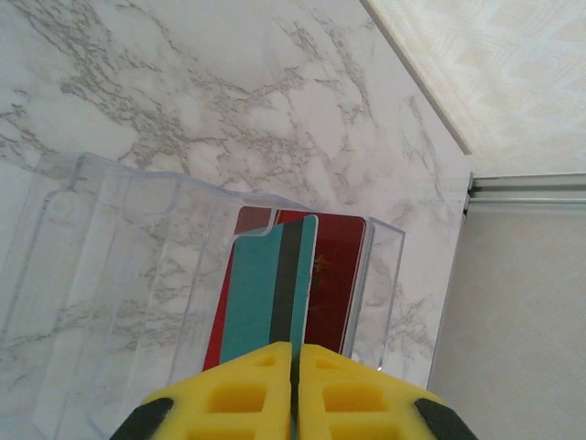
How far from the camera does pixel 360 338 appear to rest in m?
0.30

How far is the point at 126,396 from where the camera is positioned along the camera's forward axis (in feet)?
0.54

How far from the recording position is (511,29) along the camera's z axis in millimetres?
265

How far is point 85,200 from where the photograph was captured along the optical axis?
0.15 metres

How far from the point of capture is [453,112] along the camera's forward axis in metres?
0.38

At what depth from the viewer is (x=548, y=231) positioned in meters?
0.46

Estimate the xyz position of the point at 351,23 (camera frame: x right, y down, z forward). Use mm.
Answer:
(43, -148, 265)

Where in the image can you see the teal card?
(265, 293)

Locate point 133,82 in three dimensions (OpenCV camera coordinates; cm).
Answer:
(-7.0, -6.2, 15.8)

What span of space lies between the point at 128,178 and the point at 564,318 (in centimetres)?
48.4

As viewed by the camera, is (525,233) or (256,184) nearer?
(256,184)

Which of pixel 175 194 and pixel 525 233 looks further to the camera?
pixel 525 233

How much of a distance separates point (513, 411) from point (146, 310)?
44.6 cm

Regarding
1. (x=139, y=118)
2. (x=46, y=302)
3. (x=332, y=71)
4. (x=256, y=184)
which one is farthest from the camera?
(x=332, y=71)

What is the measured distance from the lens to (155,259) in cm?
17.0

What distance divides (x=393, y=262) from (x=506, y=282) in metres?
0.24

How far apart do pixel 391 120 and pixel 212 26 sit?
181 mm

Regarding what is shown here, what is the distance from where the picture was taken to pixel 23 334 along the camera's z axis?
5.32 inches
